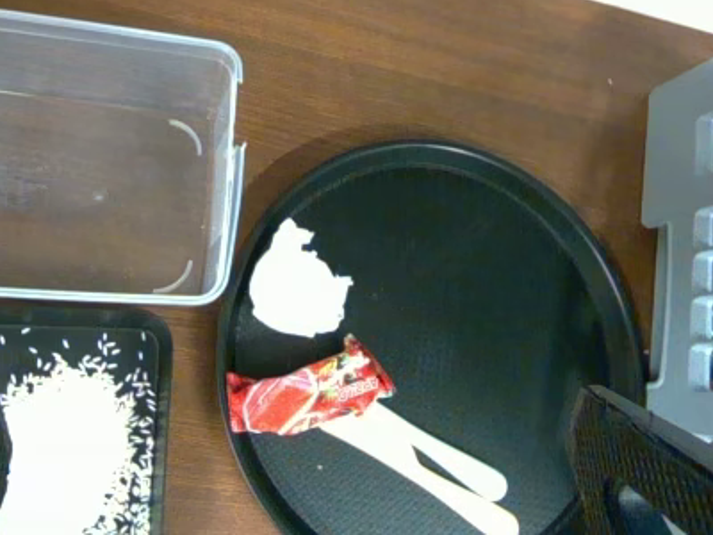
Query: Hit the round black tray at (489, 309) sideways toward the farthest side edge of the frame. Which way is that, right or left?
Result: left
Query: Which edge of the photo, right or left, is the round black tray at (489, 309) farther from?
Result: left
